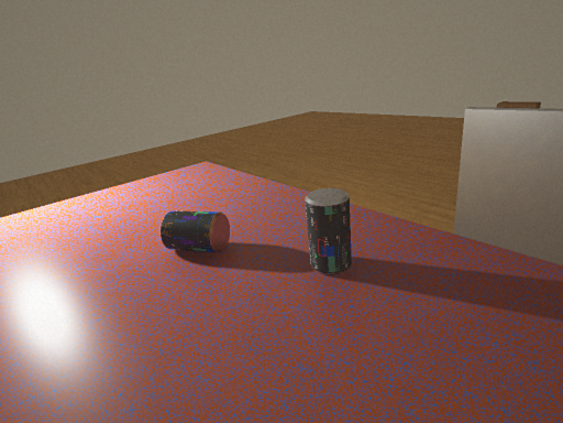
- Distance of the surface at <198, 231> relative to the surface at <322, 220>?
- 23.4 centimeters
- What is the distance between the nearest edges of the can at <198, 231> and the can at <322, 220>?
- 17.1 centimeters
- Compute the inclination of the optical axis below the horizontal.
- 23°
